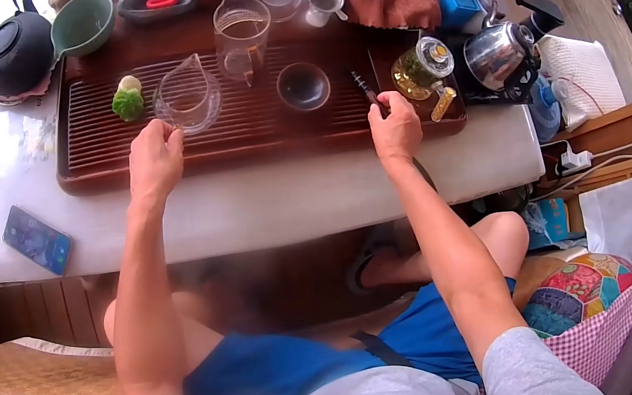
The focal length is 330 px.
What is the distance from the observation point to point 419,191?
44.1 centimetres

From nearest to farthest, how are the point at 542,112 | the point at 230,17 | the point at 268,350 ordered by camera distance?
the point at 230,17, the point at 268,350, the point at 542,112

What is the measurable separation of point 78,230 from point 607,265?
43.50 inches

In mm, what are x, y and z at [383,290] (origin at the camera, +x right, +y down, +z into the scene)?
(204, 280, 952)

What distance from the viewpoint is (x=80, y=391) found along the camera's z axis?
18.05 inches

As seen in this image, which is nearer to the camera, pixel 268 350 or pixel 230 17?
pixel 230 17

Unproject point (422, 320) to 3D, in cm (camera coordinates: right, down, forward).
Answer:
(20.7, 24.0, 58.2)

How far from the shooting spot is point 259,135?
0.54m

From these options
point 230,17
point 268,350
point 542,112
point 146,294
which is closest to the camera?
point 146,294

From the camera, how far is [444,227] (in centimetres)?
40.5

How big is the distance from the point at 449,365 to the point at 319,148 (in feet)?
1.44

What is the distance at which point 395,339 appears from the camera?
54.9 cm

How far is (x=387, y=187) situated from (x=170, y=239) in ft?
1.24

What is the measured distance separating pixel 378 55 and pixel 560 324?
2.222 ft

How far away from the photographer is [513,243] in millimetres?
527

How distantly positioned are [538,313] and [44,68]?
3.726ft

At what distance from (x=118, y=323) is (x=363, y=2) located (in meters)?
0.60

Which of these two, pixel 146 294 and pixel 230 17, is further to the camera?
pixel 230 17

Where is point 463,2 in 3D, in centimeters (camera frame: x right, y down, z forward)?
(33.6, -42.8, 58.7)

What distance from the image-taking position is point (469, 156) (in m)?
0.65

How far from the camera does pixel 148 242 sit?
1.032ft

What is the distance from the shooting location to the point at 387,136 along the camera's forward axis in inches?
19.17
